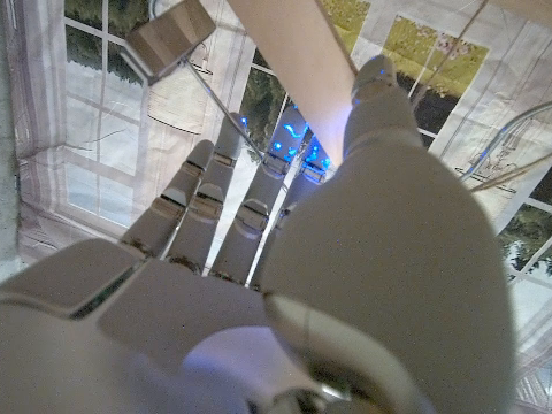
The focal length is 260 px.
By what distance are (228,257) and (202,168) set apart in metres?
0.05

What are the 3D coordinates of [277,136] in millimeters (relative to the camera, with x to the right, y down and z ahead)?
(0, -36, 143)

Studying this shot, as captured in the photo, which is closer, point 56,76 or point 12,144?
point 56,76

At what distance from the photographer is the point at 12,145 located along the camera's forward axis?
1.855ft

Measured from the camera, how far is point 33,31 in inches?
17.70

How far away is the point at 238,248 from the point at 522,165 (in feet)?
1.92

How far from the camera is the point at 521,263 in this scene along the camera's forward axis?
0.56 m

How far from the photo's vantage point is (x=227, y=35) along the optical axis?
438 millimetres

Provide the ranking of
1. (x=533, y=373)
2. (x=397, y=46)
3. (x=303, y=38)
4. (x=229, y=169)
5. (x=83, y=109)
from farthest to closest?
(x=533, y=373) > (x=83, y=109) > (x=397, y=46) > (x=229, y=169) > (x=303, y=38)

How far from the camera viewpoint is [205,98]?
475 millimetres

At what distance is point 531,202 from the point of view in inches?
20.46

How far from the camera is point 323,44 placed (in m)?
0.11

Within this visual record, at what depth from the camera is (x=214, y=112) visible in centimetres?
48.4

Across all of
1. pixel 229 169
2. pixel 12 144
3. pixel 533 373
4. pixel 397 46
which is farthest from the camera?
pixel 533 373

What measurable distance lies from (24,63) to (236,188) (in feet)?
1.61

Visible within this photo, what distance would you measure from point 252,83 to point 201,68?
0.10m

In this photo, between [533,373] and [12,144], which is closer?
[12,144]

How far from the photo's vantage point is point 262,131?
0.50 metres

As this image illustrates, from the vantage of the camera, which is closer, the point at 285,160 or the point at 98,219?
the point at 285,160

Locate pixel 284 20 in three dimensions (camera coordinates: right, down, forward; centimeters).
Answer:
(0.3, -7.2, 11.0)

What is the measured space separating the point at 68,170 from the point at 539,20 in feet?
2.88

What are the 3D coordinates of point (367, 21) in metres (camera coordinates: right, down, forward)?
(0.138, -0.266, 0.428)

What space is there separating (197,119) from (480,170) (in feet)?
1.71
